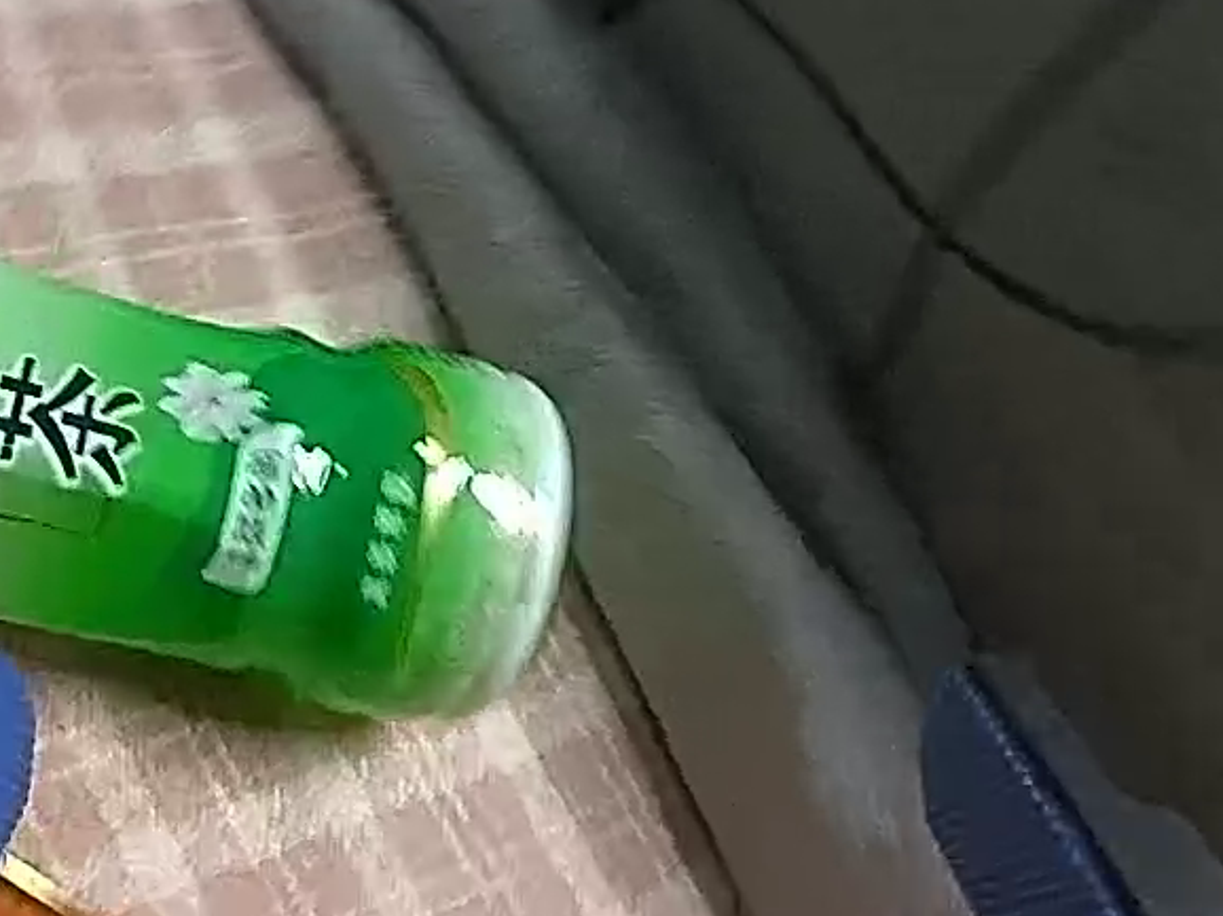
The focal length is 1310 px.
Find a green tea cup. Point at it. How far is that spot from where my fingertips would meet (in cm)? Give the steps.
Where the fingertips would meet: pixel (476, 675), depth ≈ 12.9 cm
Green tea cup: pixel (204, 481), depth ≈ 18.6 cm
Ahead = object depth - fingertip depth = 18.6 - 12.9 = 5.7 cm
Right of the fingertips ≈ -3.9 cm
Down from the fingertips ≈ -1.3 cm
Total distance = sqrt(ahead^2 + right^2 + down^2) = sqrt(5.7^2 + (-3.9)^2 + (-1.3)^2) = 7.0 cm
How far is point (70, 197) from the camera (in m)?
0.262
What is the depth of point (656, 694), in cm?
25.3
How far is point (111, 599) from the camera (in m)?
0.188
